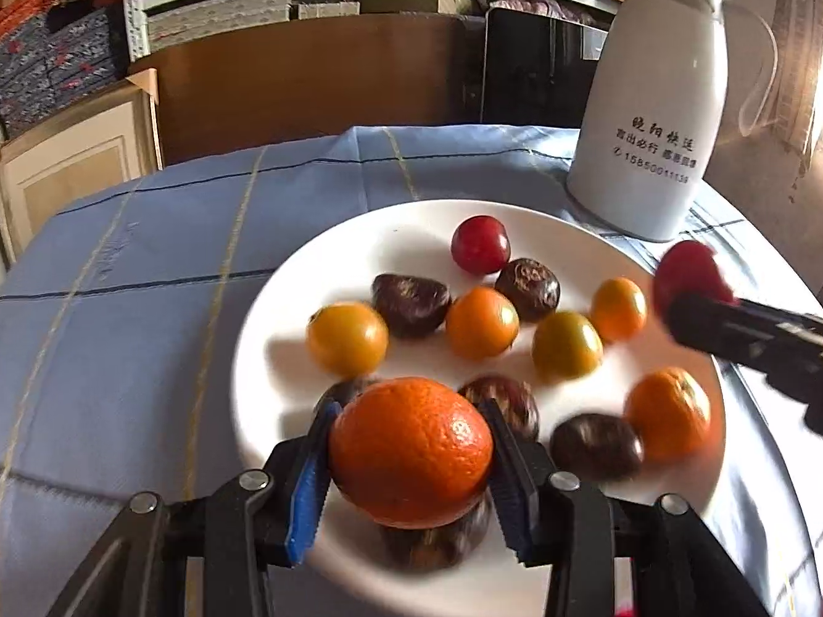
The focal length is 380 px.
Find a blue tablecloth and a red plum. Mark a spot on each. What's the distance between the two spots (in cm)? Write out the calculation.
Blue tablecloth: pixel (105, 305), depth ≈ 22.4 cm
Red plum: pixel (480, 245), depth ≈ 22.6 cm
Offset in the image plane ≈ 27.8 cm
Depth offset = 22.6 − 22.4 = 0.2 cm
Total distance = √(offset in the image plane² + depth offset²) = √(27.8² + 0.2²) = 27.8 cm
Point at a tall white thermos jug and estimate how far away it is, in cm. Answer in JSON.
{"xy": [654, 120], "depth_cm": 24.0}
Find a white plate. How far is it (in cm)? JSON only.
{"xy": [352, 243], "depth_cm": 23.2}
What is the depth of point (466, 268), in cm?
23.6
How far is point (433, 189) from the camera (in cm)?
34.3
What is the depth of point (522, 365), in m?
0.199
